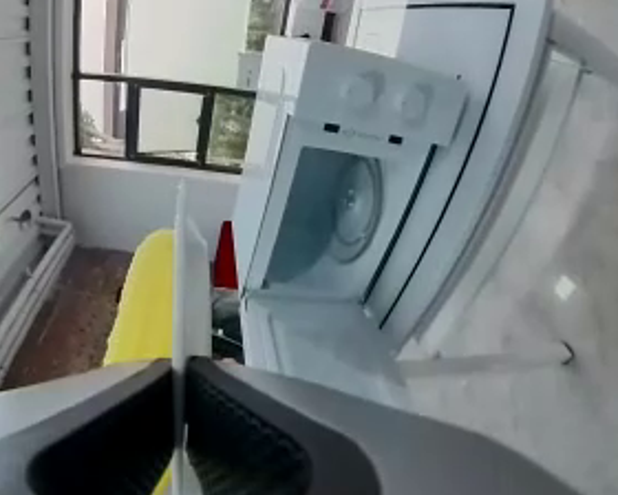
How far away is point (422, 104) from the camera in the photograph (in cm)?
42.7

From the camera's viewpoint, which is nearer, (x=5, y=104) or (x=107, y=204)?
(x=5, y=104)

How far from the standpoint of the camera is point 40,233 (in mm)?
2810

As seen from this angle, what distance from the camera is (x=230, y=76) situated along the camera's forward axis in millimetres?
2903

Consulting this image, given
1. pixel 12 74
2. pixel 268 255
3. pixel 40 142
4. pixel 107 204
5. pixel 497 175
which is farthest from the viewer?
pixel 107 204

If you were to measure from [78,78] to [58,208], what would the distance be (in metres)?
1.422

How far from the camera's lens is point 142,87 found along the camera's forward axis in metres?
2.682

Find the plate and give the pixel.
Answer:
[177, 268]

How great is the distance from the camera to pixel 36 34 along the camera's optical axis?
1.821 metres

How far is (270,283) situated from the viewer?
60.8 centimetres

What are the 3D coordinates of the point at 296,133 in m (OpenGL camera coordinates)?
(-0.011, 0.152, -0.441)

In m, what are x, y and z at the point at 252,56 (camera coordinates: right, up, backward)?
(-0.404, 1.646, -2.591)

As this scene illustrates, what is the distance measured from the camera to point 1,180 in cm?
190.9

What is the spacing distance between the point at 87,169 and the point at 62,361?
189.3 centimetres

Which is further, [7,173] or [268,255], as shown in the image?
[7,173]

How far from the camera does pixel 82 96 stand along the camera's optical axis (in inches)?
100.18

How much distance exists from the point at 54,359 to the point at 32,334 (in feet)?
1.147

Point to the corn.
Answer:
[137, 297]

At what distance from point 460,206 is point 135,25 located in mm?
3220
